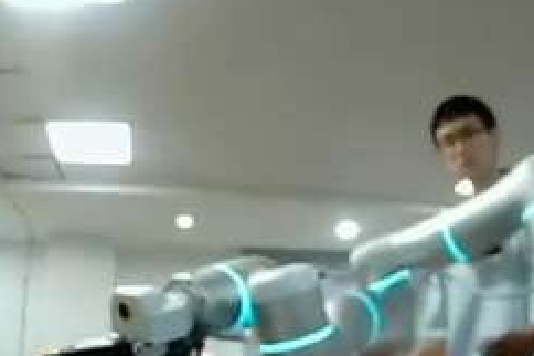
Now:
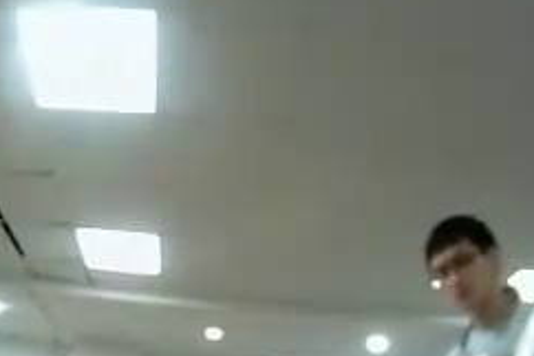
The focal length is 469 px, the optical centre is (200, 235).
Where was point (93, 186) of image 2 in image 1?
[63, 80]
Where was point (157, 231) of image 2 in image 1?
[128, 119]
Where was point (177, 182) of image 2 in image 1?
[148, 70]
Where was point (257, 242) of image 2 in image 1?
[227, 128]
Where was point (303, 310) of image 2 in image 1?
[274, 196]
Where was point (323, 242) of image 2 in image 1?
[293, 127]
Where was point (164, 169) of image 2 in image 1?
[134, 58]
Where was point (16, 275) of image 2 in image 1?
out of view
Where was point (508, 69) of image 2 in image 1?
out of view
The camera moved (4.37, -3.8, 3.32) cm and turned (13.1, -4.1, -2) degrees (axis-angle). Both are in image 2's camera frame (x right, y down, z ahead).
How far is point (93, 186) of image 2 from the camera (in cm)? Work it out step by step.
Match in image 1: (63, 80)
Lens distortion: too large to triangulate
Depth by eye: about 281.4 cm
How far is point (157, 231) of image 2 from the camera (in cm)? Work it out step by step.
Match in image 1: (128, 119)
Lens distortion: small
With the camera's turn undone = (128, 119) rotated by (-13.1, 4.1, 2) degrees = (166, 227)
Parallax in x = 166 - 157 = 9 px, too small to triangulate
Depth by eye: about 321.0 cm
